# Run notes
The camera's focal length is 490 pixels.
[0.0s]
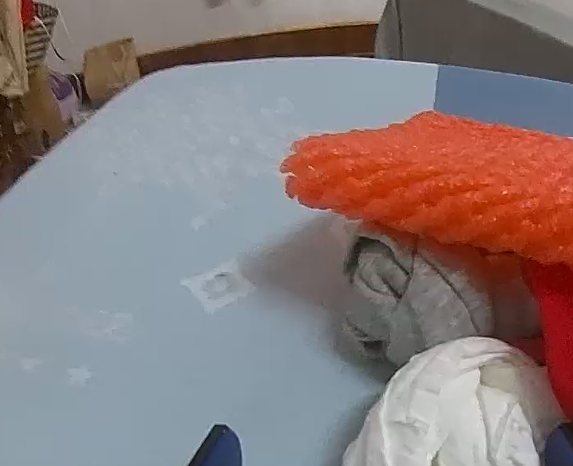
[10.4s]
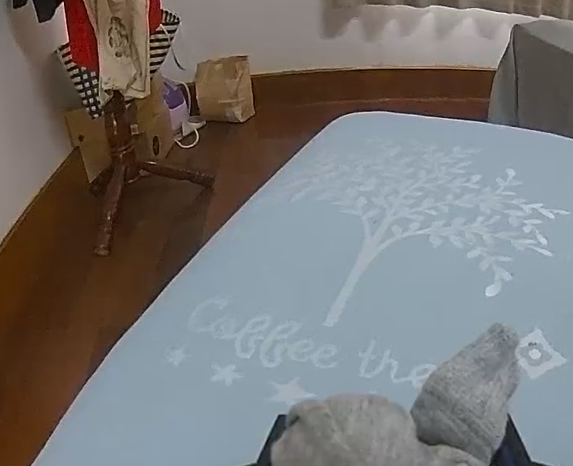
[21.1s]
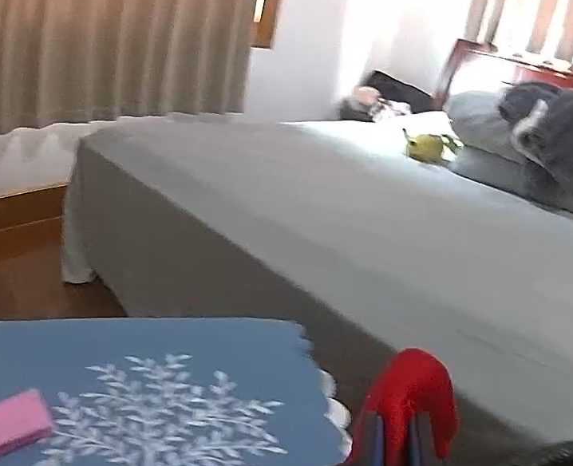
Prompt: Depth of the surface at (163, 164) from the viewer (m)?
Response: 1.271 m

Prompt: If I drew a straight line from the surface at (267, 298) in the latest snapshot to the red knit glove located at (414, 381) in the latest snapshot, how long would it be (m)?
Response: 0.709 m

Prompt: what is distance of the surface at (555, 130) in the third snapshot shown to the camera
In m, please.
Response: 1.268 m

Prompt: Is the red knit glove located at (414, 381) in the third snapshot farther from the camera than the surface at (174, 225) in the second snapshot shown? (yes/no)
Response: no

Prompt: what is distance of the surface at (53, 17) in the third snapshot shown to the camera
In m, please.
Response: 1.732 m

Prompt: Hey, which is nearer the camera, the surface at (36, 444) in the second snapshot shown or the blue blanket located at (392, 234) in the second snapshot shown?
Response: the blue blanket located at (392, 234) in the second snapshot shown

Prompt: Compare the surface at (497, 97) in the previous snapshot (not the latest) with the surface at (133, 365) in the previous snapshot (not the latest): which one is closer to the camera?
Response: the surface at (133, 365) in the previous snapshot (not the latest)

